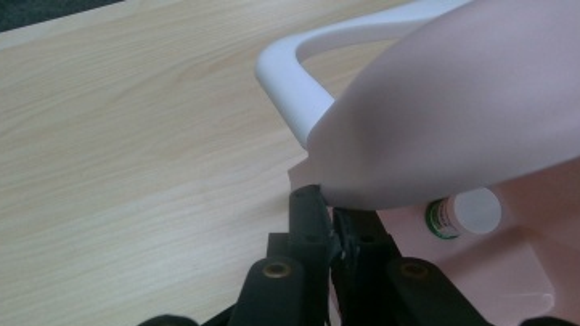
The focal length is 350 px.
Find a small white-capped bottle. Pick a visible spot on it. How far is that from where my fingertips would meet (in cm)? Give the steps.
Where the fingertips would meet: pixel (322, 216), depth ≈ 11.4 cm
Small white-capped bottle: pixel (466, 212), depth ≈ 27.9 cm
Ahead = object depth − fingertip depth = 27.9 − 11.4 = 16.5 cm
Right of the fingertips ≈ 13.0 cm
Down from the fingertips ≈ 0.8 cm
Straight-line distance = √(ahead² + right² + down²) = √(16.5² + 13.0² + 0.8²) = 21.0 cm
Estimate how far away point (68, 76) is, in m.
0.352
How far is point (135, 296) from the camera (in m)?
0.307
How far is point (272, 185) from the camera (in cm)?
33.6
